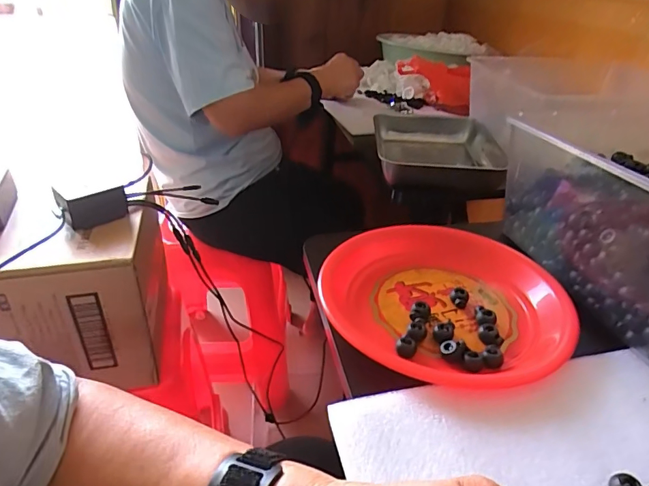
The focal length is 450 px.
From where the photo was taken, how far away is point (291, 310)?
5.055 feet

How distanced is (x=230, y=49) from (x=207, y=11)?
0.065 meters

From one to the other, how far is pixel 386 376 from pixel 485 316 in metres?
0.125

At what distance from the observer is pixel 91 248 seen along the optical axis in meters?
0.588

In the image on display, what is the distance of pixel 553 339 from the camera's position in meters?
0.375

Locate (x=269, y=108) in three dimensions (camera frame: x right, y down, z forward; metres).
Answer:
(-0.099, -0.242, 0.816)

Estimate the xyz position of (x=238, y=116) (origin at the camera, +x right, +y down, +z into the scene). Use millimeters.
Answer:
(-154, -229, 817)

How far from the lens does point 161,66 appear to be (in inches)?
31.13

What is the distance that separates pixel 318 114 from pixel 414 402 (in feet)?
2.605

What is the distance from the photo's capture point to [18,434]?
24.8 centimetres

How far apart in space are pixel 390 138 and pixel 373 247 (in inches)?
15.81

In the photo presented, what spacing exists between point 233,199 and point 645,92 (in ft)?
2.521

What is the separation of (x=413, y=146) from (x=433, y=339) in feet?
1.773

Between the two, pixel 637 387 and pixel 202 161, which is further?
pixel 202 161

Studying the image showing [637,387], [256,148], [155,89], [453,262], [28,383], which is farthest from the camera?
[256,148]

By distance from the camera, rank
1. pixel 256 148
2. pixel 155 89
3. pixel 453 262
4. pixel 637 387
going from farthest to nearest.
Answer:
pixel 256 148 > pixel 155 89 > pixel 453 262 > pixel 637 387

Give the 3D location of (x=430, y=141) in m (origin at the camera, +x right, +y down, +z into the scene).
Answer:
(0.200, -0.192, 0.855)

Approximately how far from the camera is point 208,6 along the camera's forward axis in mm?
700

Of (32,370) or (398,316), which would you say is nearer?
(32,370)

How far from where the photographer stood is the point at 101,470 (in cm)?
27.5

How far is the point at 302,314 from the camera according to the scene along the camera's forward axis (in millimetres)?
1518

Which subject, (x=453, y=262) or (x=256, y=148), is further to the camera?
(x=256, y=148)

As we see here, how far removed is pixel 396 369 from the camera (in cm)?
35.0
